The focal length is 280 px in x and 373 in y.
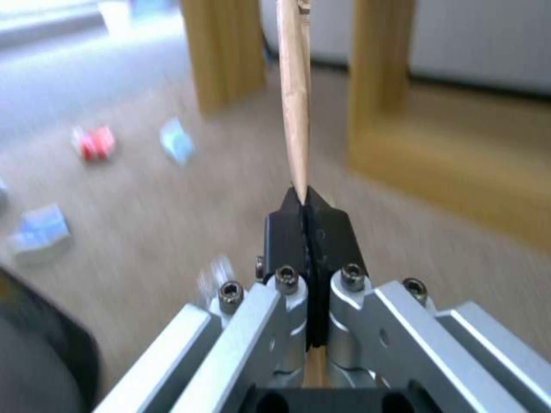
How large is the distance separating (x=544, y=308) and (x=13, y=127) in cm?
193.8

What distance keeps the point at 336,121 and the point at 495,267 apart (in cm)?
61.3

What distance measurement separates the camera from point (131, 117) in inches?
48.88

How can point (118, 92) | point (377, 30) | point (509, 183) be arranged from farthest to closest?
point (118, 92) > point (377, 30) > point (509, 183)

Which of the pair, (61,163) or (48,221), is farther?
(61,163)

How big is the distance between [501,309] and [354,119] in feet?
1.406

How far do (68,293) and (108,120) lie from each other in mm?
862

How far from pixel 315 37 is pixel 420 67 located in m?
0.532

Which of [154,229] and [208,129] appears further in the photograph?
[208,129]

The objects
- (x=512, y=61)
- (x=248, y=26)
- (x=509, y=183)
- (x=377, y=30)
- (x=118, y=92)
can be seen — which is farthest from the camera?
(x=118, y=92)

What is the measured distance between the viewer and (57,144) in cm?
112.0

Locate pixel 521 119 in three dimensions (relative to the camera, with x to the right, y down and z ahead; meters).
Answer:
(0.618, -0.163, 0.684)

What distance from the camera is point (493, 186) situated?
0.539 metres

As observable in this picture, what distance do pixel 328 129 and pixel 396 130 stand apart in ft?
0.947

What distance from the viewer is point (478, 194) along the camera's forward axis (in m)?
0.561

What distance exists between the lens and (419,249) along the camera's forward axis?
1.836 feet

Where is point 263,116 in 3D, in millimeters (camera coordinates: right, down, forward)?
(-50, -271, 1105)

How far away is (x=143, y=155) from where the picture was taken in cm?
98.2

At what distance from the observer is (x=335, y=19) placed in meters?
1.310

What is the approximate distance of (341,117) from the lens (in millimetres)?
1017

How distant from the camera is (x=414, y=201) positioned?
2.156ft

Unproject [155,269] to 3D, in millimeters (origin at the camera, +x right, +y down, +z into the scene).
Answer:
(-261, 103, 600)

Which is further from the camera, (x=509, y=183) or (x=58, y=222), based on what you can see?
(x=58, y=222)
